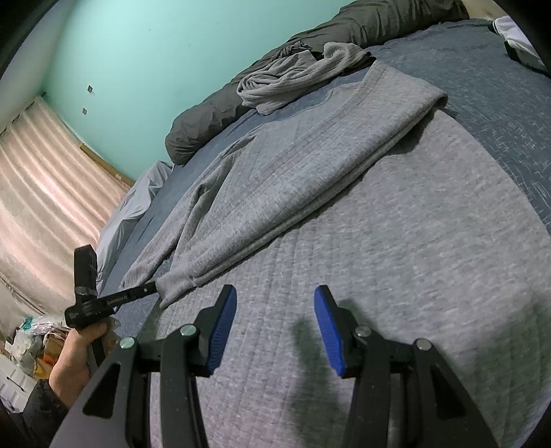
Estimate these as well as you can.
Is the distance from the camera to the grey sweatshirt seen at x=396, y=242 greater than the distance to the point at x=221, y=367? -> nope
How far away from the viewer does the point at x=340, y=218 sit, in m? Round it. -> 0.17 m
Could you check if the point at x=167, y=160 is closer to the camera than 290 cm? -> yep
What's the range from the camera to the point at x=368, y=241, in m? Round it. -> 0.14 m
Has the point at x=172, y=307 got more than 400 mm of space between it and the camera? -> nope
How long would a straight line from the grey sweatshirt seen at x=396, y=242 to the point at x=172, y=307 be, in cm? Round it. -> 28 cm
